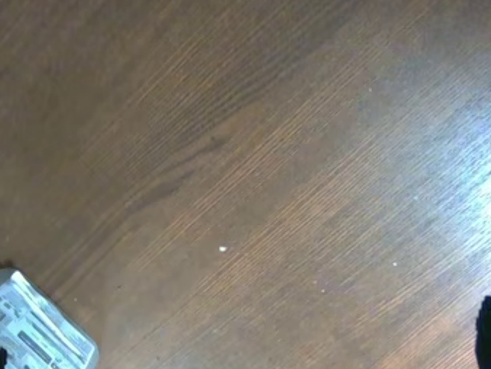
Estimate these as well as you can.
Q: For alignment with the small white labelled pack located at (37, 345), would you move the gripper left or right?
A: My answer: left.
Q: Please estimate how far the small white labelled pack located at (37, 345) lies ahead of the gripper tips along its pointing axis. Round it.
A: The small white labelled pack located at (37, 345) is 19 cm ahead.
